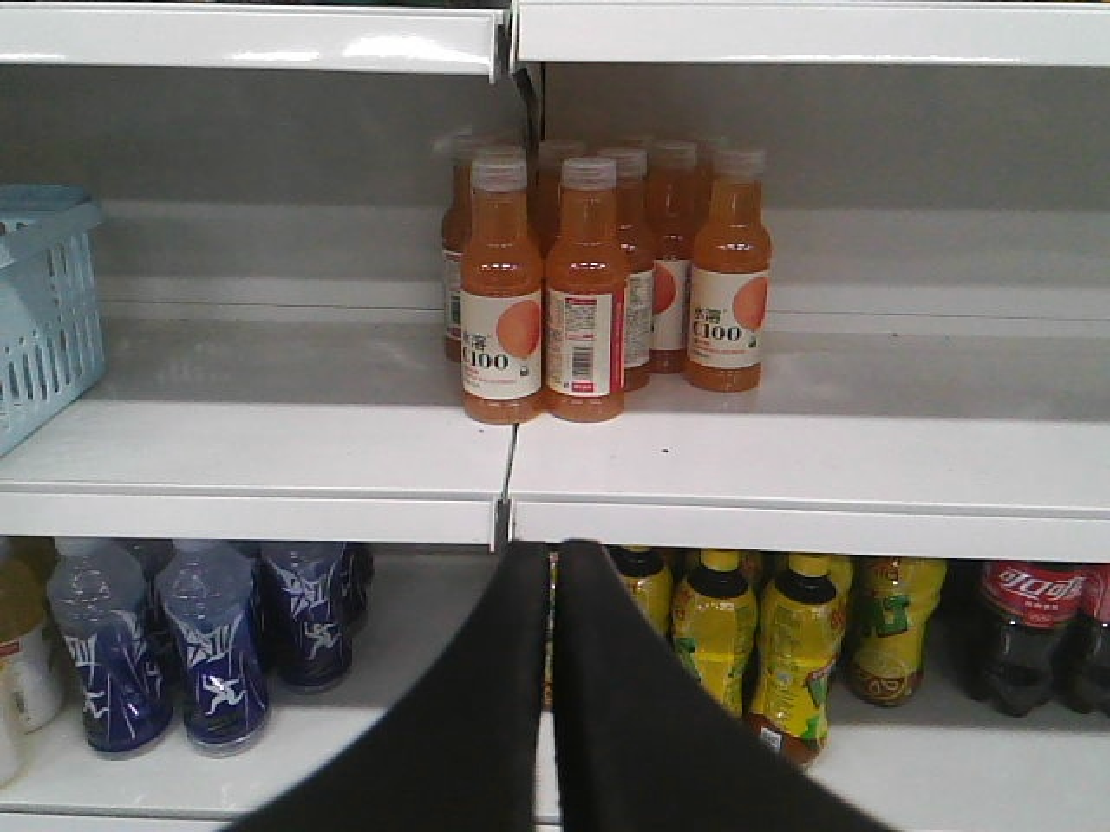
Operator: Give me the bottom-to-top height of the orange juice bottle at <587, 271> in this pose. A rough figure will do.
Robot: 19 cm
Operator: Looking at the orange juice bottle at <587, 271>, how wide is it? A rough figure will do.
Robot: 6 cm
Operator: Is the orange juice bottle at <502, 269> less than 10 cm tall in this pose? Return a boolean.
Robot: false
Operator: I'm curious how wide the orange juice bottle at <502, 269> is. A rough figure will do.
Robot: 6 cm
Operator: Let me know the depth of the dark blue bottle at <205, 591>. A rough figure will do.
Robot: 68 cm
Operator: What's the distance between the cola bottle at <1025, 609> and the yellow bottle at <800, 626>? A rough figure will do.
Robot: 22 cm
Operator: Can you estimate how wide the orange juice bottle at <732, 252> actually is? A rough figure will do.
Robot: 6 cm
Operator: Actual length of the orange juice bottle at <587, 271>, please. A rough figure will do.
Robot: 20 cm
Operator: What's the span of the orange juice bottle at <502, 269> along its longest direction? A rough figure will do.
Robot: 20 cm
